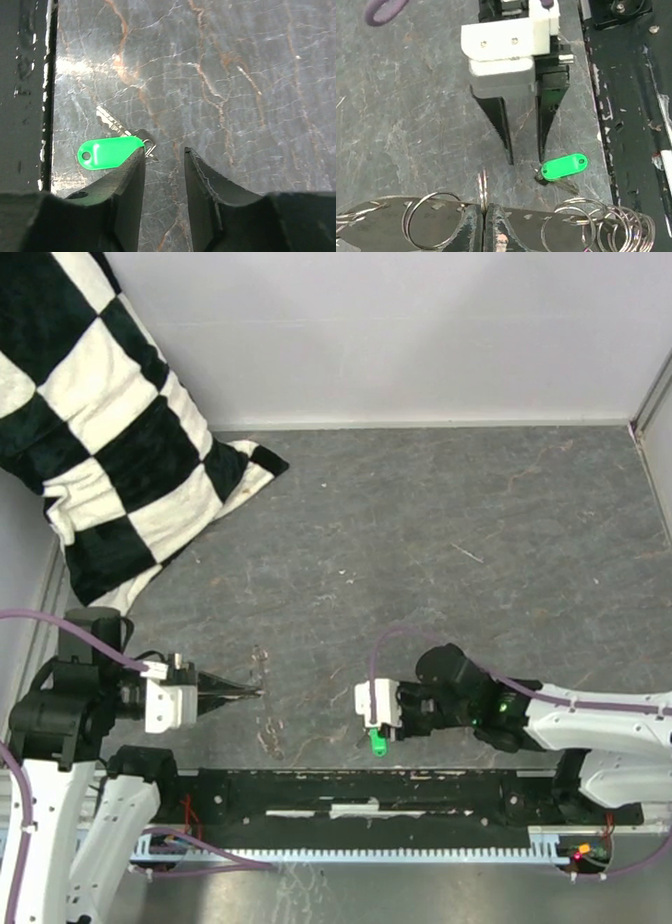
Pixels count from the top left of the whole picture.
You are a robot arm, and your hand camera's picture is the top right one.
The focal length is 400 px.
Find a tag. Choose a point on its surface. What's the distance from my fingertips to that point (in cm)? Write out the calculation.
Where the fingertips would meet: at (485, 214), depth: about 14.9 cm
Tag: at (564, 165), depth: about 41.8 cm
Ahead = object depth - fingertip depth = 41.8 - 14.9 = 26.9 cm
Right of the fingertips: about 8.0 cm
Down from the fingertips: about -1.8 cm
Total distance = sqrt(ahead^2 + right^2 + down^2) = sqrt(26.9^2 + 8.0^2 + (-1.8)^2) = 28.1 cm
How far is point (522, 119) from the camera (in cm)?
47.3
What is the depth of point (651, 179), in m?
0.381
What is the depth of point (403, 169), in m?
0.504
